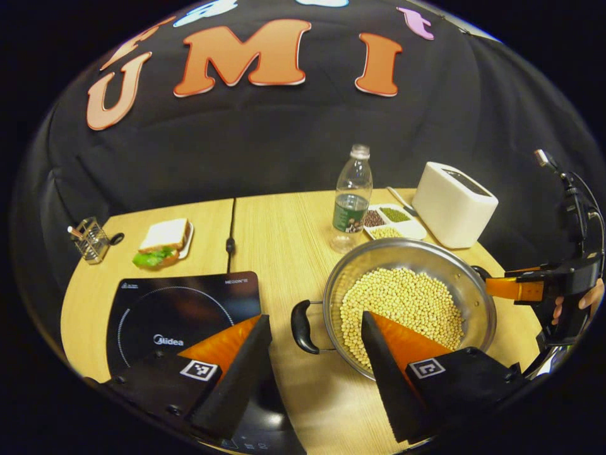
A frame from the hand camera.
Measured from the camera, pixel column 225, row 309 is 23.9 centimetres away.
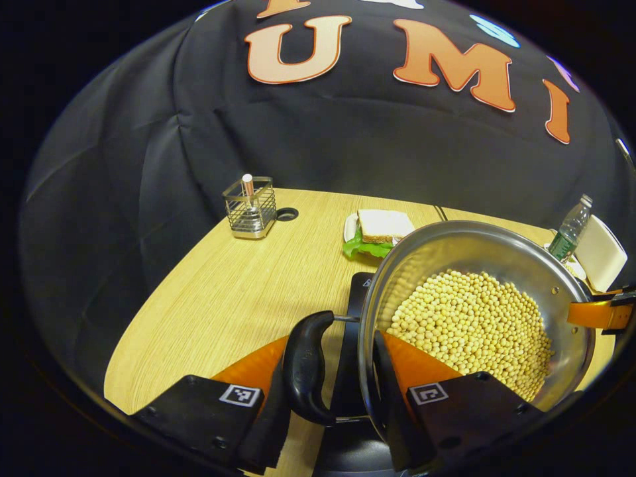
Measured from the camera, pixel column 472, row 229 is 17.7 centimetres away.
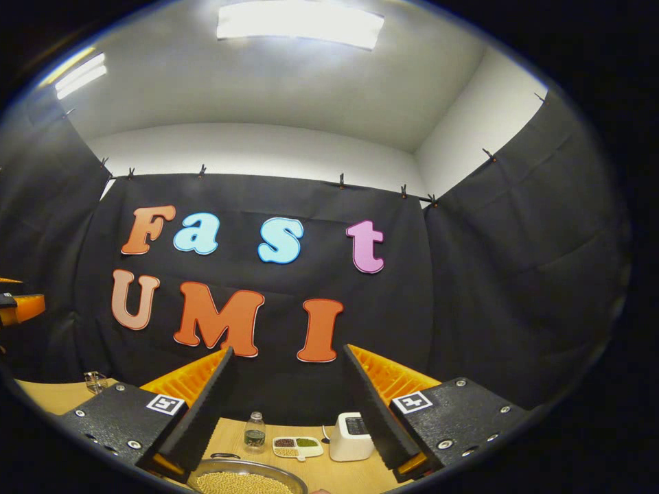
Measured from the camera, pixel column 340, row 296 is 73.3 centimetres away.
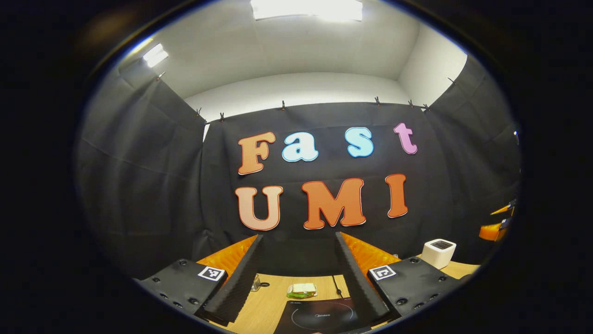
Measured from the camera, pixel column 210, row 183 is 89.2 centimetres away.
